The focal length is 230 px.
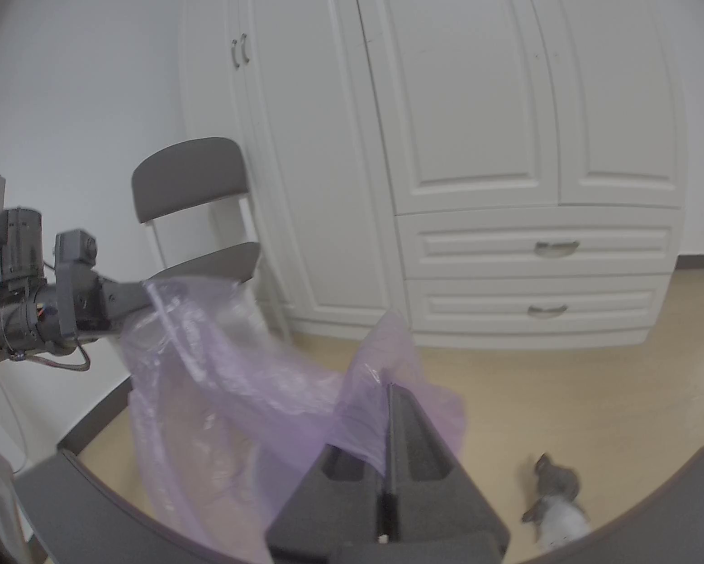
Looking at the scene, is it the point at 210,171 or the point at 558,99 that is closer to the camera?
the point at 558,99

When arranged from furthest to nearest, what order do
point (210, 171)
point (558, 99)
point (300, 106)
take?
point (210, 171), point (300, 106), point (558, 99)

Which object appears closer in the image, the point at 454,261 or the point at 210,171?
the point at 454,261

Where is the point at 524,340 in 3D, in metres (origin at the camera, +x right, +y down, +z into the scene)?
(0.508, 0.183, 0.582)

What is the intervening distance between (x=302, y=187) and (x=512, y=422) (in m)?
0.83

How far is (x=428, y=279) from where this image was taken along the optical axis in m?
0.62

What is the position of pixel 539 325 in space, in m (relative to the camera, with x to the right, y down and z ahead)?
(0.524, 0.133, 0.535)

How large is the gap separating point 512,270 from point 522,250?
0.194 ft

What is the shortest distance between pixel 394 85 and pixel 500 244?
0.45 m

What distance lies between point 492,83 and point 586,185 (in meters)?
0.31

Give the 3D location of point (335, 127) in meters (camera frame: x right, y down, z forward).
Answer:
(-0.051, -0.388, 0.530)

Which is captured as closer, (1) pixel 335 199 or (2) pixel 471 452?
(2) pixel 471 452

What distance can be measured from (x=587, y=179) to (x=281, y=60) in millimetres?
842

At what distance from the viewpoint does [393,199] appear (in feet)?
1.84

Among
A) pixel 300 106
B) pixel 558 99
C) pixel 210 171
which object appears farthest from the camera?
pixel 210 171

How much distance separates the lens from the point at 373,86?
1.456ft

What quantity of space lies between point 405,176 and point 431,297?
0.34 metres

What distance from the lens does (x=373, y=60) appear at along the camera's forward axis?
0.41 m

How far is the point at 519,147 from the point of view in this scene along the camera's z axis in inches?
14.87

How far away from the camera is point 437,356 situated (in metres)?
0.70

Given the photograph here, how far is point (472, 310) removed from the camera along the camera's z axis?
60.6 centimetres

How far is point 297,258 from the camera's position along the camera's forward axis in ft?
2.58

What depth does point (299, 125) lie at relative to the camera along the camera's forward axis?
1.849 ft
